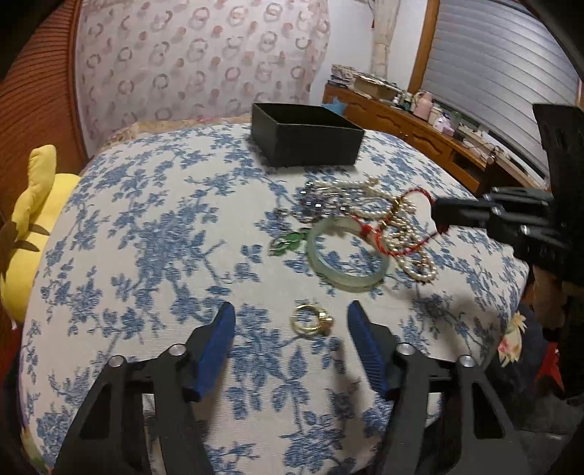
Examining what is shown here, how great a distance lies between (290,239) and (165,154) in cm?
23.6

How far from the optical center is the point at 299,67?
64.37 inches

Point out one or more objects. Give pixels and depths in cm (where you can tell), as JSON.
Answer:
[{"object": "gold ring", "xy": [312, 321]}, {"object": "green pendant", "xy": [288, 243], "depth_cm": 18.1}, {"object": "bracelet", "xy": [401, 223]}, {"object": "pale green jade bangle", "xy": [345, 255]}, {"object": "blue floral cloth", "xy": [153, 234], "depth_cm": 16.6}, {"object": "wooden sideboard", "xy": [412, 124], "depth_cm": 122.4}]

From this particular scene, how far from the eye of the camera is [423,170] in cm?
36.9

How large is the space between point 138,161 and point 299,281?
11.18 inches

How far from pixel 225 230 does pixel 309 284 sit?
0.270 ft

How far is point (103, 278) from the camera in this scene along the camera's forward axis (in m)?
0.128

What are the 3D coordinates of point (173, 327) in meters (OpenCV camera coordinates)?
(-0.073, 0.049, 0.119)

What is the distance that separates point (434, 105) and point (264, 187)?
6.222 feet

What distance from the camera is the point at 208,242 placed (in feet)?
0.555

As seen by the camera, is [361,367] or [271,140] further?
[271,140]

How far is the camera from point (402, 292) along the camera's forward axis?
0.534ft

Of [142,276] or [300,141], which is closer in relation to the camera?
[142,276]

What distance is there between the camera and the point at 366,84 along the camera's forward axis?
1.450 metres

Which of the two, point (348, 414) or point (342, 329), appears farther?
point (342, 329)

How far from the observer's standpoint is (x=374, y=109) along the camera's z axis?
147.7cm

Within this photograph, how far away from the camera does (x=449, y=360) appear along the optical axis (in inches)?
4.86

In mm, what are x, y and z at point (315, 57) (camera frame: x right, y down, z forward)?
(229, -1855, 1594)
